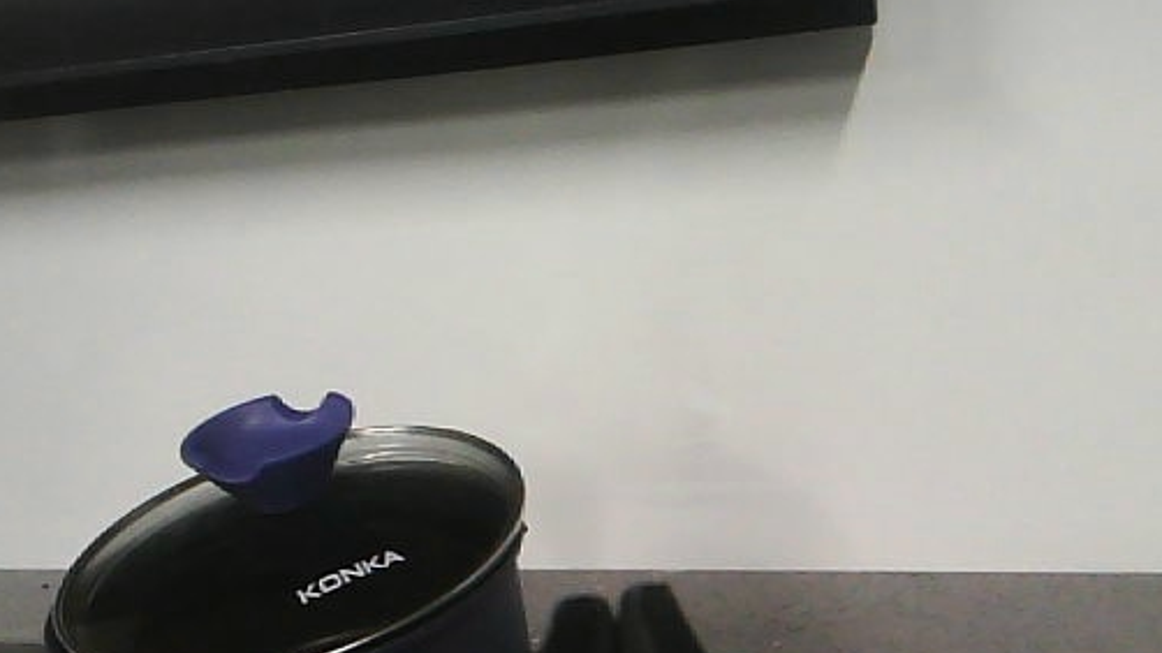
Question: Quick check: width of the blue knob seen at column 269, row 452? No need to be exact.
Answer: 55 mm

